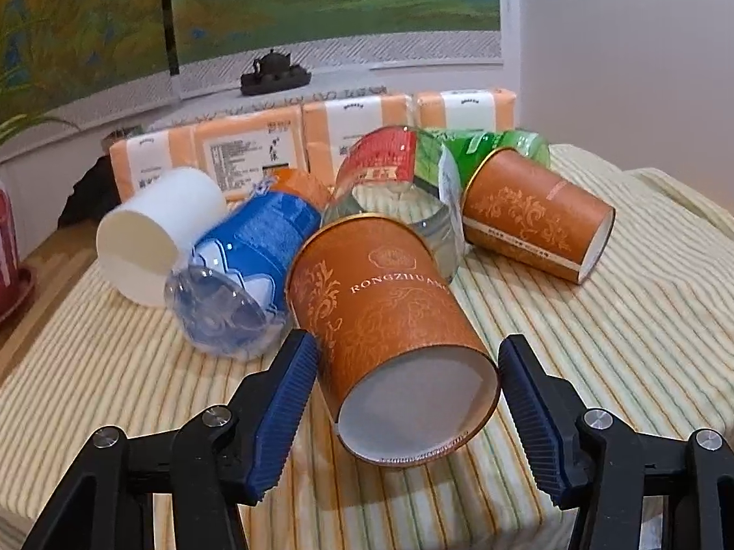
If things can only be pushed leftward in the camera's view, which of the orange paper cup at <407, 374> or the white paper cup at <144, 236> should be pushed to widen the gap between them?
The white paper cup.
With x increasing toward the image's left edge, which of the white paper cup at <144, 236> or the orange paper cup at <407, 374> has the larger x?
The white paper cup.
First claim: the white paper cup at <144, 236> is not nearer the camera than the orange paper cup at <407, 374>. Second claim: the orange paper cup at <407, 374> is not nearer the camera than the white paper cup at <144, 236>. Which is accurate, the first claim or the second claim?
The first claim.
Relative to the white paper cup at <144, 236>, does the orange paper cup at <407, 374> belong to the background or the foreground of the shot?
The foreground.
